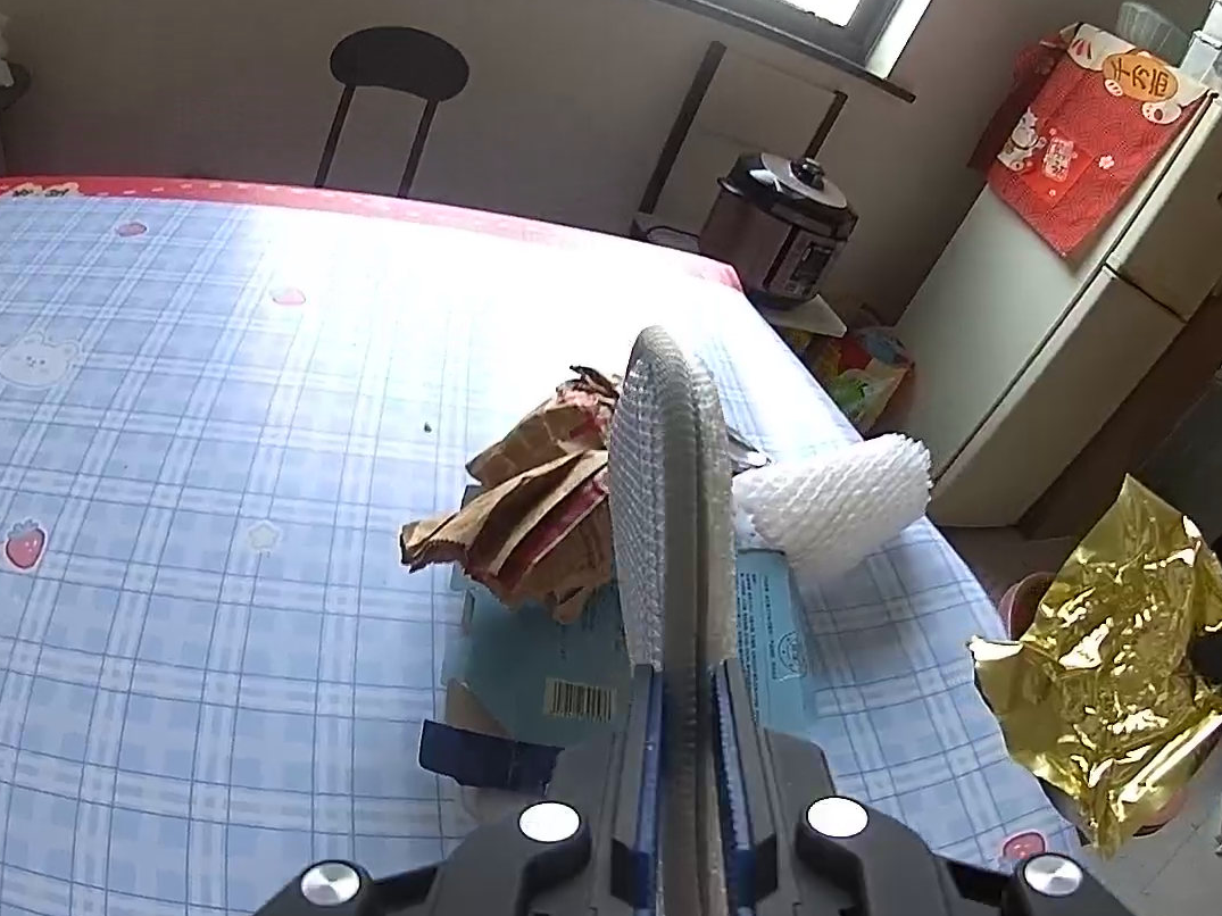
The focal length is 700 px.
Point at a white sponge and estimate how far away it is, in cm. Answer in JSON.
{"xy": [825, 511], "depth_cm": 37.2}
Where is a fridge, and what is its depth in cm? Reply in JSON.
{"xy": [1027, 342], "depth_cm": 148.6}
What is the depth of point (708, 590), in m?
0.115
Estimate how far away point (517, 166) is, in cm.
131.7
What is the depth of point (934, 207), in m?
1.732
